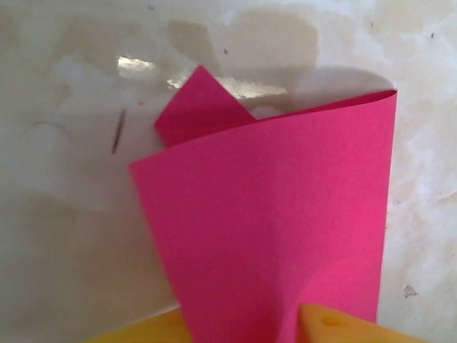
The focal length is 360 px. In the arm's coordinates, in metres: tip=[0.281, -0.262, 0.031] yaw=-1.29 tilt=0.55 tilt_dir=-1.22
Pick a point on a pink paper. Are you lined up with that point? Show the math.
Pink paper: pixel (265, 210)
Spot straight below the gripper: (227, 283)
Gap right in the image ~ 0.008 m
Gap up in the image ~ 0.027 m
Image right, in the arm's axes = (cos(yaw), sin(yaw)) = (cos(-1.29), sin(-1.29)) = (0.277, -0.961)
Image up, in the arm's axes = (-sin(yaw), cos(yaw)) = (0.961, 0.277)
Move = gap right * image right + gap up * image up = 0.008 * (0.277, -0.961) + 0.027 * (0.961, 0.277) = (0.028, 0.000) m
Goal = tip + move = (0.281, -0.262) + (0.028, 0.000) = (0.309, -0.262) m
Length of the move = sqrt(0.028**2 + 0.000**2) = 0.028 m
Lined up (within 0.02 m)? 0.028 >= 0.02, so no
